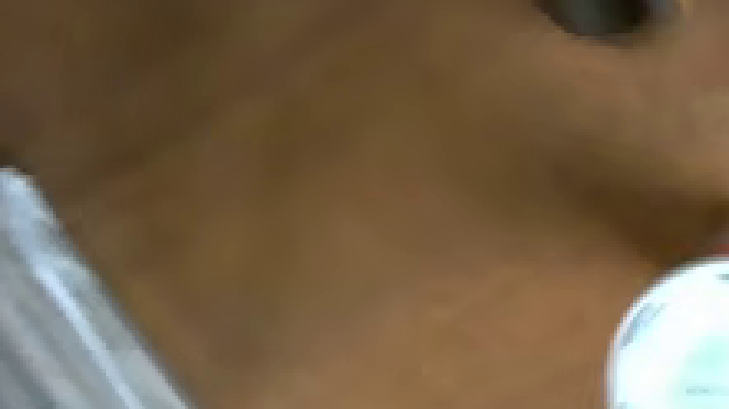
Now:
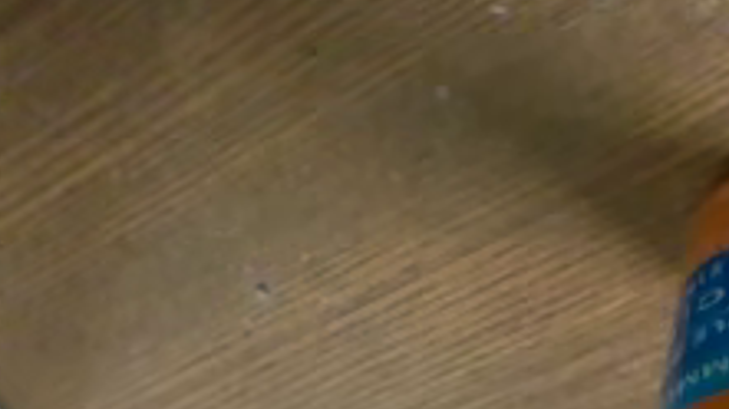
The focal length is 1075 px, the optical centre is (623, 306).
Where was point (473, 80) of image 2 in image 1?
[556, 156]
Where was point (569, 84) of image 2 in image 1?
[616, 157]
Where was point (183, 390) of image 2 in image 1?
[333, 390]
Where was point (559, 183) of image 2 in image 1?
[608, 223]
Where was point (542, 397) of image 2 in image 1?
[592, 386]
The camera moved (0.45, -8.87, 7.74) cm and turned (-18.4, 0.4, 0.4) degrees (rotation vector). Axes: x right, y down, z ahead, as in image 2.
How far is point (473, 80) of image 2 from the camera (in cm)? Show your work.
Same point in image 1: (556, 156)
Lens distortion: small
Corrected for the turn = (556, 156) rotated by (18.4, -0.4, -0.4) degrees = (538, -226)
Parallax in y = -226 − 80 = -306 px
Pixels from centre = -226 − 306 = -532 px
Depth = (focal length × move down − pixels from centre × move ahead) ÷ parallax = (1075 × (-8.87) − (-532) × 7.74) ÷ (-306) = (-9535.25 − (-4117.68)) ÷ (-306) = -5417.57 ÷ (-306) = 17.7 cm
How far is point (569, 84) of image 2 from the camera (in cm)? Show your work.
Same point in image 1: (616, 157)
Lens distortion: small
Corrected for the turn = (616, 157) rotated by (18.4, -0.4, -0.4) degrees = (605, -225)
Parallax in y = -225 − 84 = -309 px
Pixels from centre = -225 − 306 = -531 px
Depth = (focal length × move down − pixels from centre × move ahead) ÷ parallax = (1075 × (-8.87) − (-531) × 7.74) ÷ (-309) = (-9535.25 − (-4109.94)) ÷ (-309) = -5425.31 ÷ (-309) = 17.6 cm
